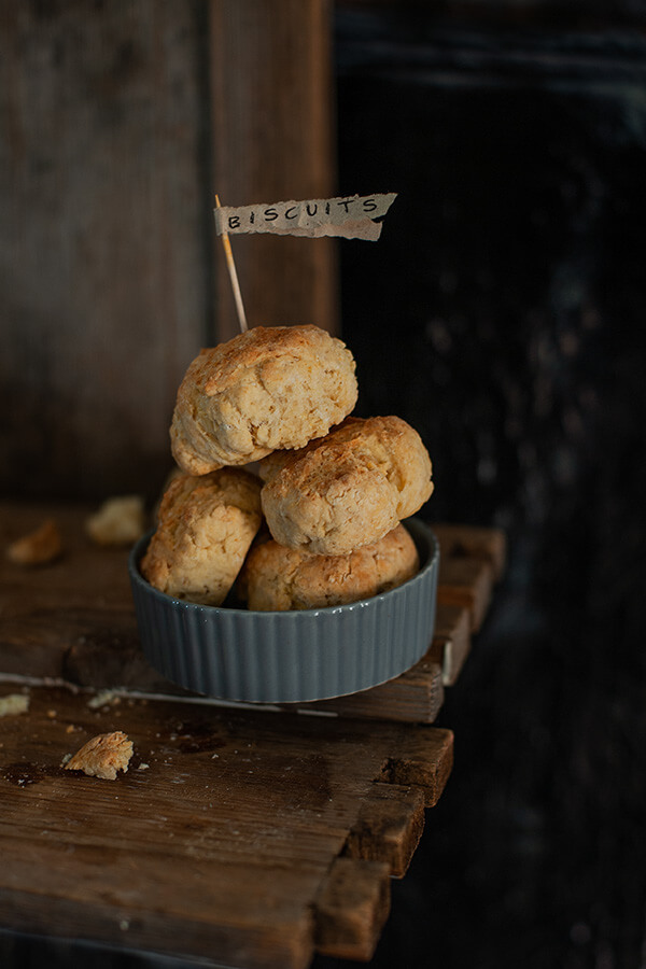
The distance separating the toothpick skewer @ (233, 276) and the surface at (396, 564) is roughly 5.0 inches.
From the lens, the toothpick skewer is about 19.7 inches away.
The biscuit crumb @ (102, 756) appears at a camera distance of 18.7 inches.
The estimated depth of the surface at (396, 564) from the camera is 19.7 inches.
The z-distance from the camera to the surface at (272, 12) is 26.2 inches.
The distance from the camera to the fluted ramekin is 18.9 inches.
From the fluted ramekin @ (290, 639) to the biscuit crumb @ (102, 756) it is 3.2 inches.
